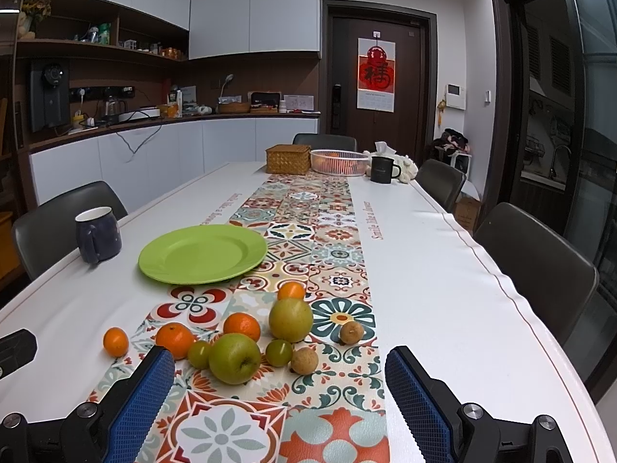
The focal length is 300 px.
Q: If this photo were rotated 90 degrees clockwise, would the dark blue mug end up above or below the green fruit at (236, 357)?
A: above
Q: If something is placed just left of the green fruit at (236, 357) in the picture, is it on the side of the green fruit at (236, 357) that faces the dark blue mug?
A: yes
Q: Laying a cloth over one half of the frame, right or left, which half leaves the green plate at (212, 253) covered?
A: left
